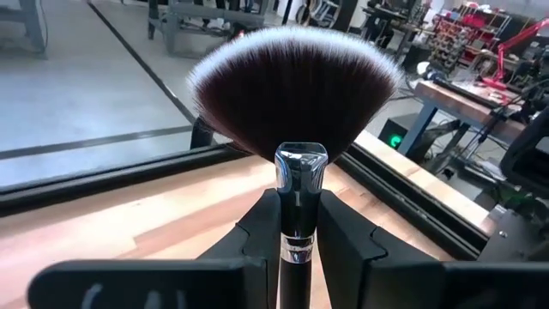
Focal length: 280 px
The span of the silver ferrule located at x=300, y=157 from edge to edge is 14 mm.
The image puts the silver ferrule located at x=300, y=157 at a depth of 90 mm.
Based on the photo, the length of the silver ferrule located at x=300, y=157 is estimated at 34 mm.
